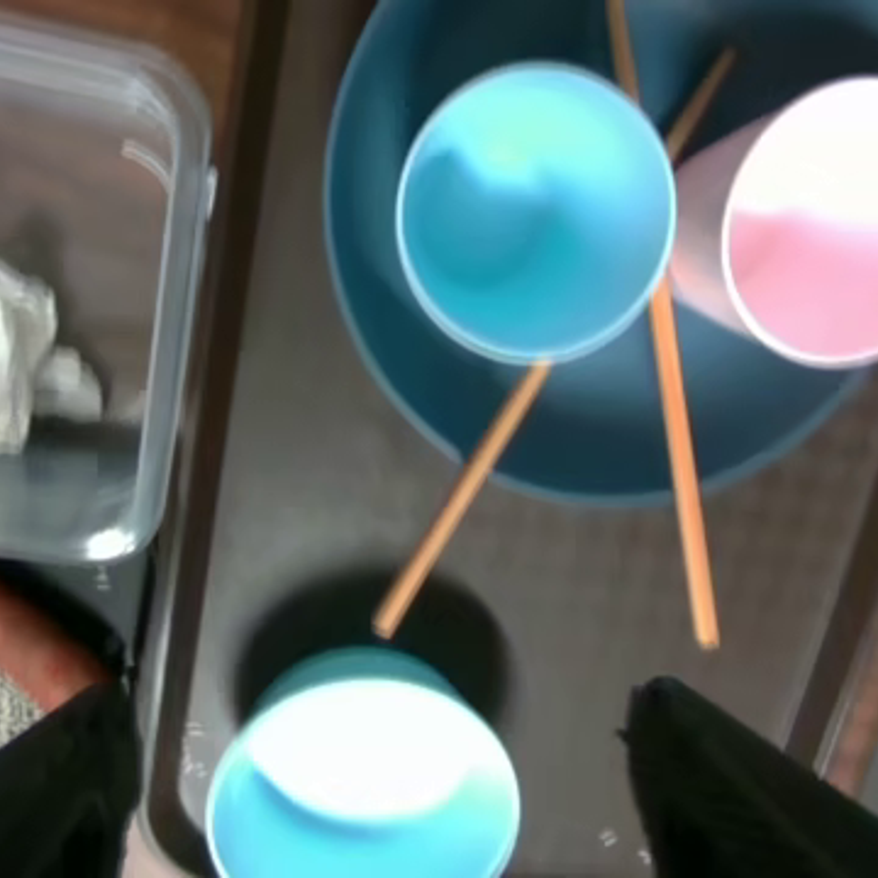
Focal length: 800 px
What's the move from fingertips to the light-blue cup located at (x=535, y=186), per gripper axis in mm? Answer: right: 58, up: 28, forward: 228
